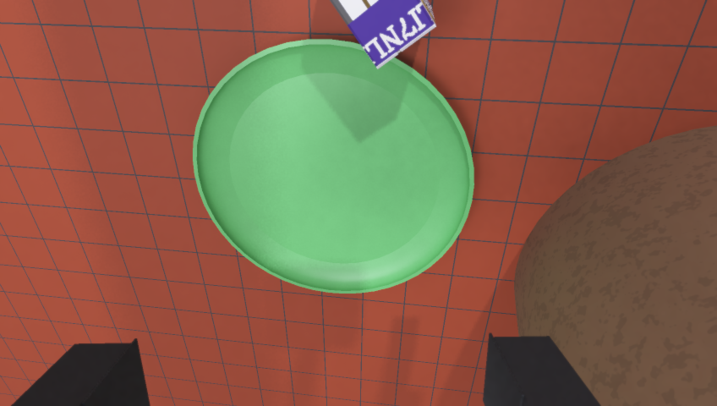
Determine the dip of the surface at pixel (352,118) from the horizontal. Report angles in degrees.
0

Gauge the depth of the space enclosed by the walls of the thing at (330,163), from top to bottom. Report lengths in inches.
0.3

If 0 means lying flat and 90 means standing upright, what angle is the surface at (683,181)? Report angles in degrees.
85

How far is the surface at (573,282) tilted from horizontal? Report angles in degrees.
86

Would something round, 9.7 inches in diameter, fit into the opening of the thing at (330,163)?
No

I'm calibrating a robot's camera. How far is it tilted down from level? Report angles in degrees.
58

